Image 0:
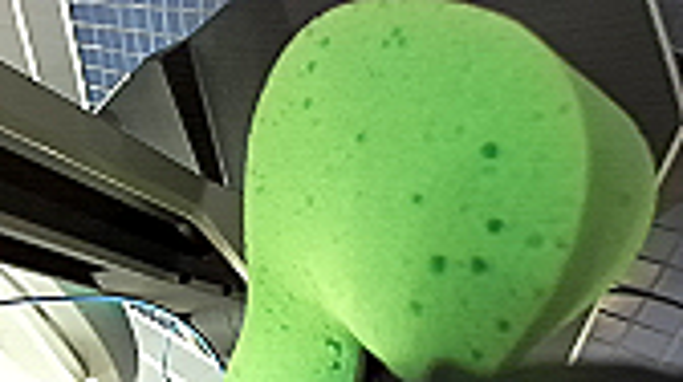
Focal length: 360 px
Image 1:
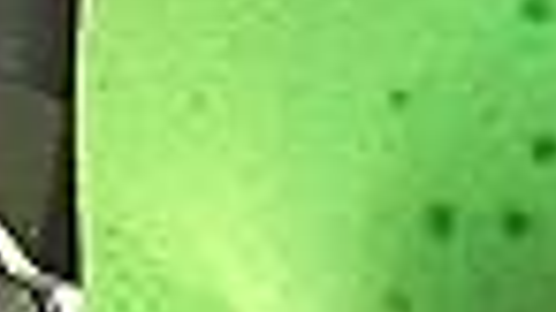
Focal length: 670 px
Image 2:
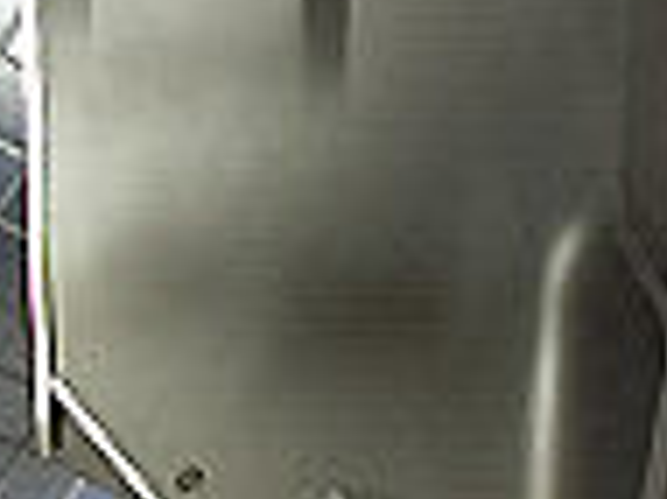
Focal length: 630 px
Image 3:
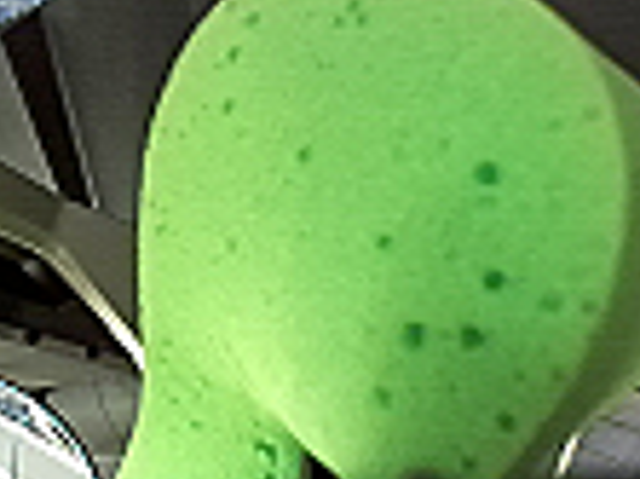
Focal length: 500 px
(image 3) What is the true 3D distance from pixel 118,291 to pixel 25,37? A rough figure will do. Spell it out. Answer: Three hundred seven millimetres.
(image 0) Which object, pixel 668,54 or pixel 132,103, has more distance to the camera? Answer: Pixel 132,103.
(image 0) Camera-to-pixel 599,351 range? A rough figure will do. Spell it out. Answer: Five hundred fifty-seven millimetres.
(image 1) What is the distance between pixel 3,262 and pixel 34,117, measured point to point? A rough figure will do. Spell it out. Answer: Sixty millimetres.
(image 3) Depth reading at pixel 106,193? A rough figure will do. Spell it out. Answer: Four hundred thirty-six millimetres.
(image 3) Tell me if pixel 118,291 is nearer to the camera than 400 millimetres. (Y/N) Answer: Y.
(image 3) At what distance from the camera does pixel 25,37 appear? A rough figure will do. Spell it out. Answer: Four hundred fourteen millimetres.
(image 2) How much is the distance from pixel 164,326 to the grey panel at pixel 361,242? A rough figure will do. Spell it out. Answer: Seventy-seven millimetres.
